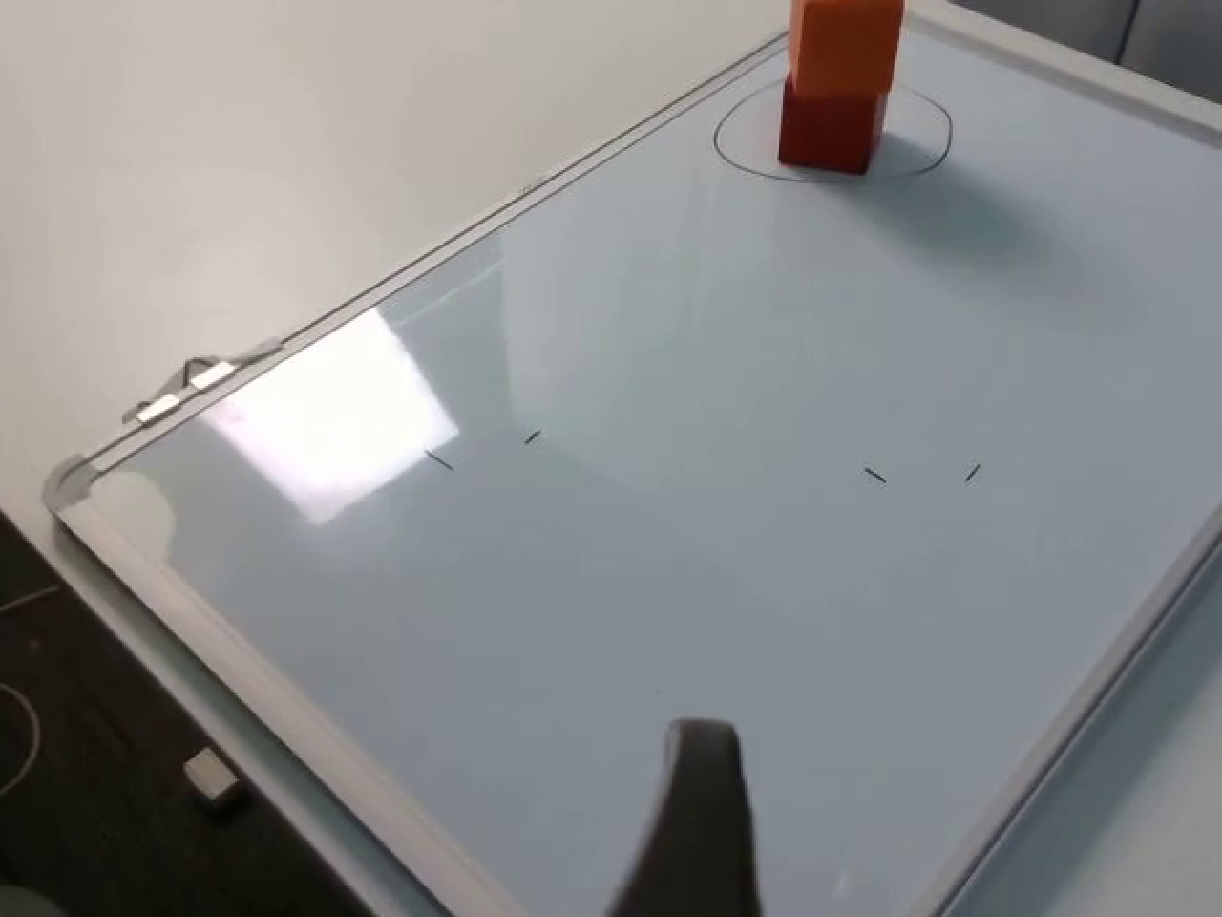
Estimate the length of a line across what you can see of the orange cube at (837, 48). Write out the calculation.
Real size ≈ 5.2 cm
Edge pixels: (789, 48), (896, 48)
Size in pixels = 896 - 789 = 107 px
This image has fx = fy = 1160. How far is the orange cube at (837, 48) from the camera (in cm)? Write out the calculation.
Distance = focal length × real size / size in pixels = 1160 × 5.2 / 107 = 56.4 cm
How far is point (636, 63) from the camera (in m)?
0.741
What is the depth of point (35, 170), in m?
0.676
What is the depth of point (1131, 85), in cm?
70.4
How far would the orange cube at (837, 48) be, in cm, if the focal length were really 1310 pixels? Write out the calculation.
Distance = focal length × real size / size in pixels = 1310 × 5.2 / 107 = 63.7 cm
